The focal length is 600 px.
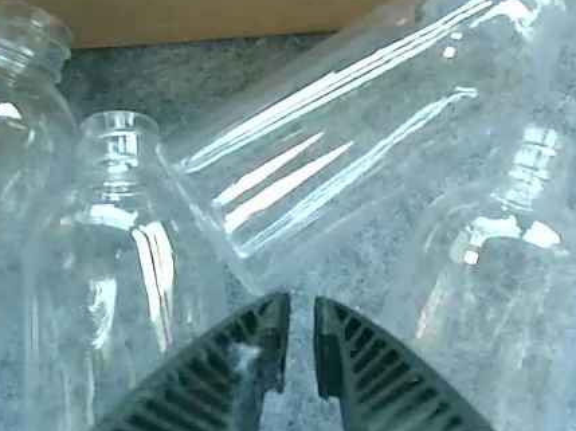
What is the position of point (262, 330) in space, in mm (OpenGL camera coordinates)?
(-5, -22, -115)

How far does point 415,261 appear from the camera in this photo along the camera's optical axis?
6.06 inches

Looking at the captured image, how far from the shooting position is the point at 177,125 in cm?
17.0

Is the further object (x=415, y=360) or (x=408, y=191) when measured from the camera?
(x=408, y=191)

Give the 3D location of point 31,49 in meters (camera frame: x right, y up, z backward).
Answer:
(-0.060, 0.040, -0.149)

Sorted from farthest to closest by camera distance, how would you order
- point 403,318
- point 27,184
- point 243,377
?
point 27,184
point 403,318
point 243,377

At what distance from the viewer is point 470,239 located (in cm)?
15.2

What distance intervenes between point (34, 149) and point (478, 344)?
0.123 m

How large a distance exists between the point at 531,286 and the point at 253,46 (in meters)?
0.101

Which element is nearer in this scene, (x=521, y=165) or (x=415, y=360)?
(x=415, y=360)

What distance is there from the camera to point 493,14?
16.8cm

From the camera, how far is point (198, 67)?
0.174 m

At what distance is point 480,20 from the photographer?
0.167m

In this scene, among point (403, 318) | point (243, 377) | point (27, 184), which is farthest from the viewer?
point (27, 184)

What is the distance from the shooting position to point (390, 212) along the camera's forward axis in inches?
6.23

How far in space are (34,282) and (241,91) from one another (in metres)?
0.072

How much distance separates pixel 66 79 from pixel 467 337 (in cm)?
12.9

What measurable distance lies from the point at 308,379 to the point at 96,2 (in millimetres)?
106

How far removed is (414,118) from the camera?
0.161 m

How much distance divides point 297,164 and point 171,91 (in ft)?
0.142

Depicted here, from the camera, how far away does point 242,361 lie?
0.109 meters

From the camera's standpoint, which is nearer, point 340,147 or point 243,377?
point 243,377

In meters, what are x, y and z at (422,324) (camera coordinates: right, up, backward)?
(0.032, -0.026, -0.142)
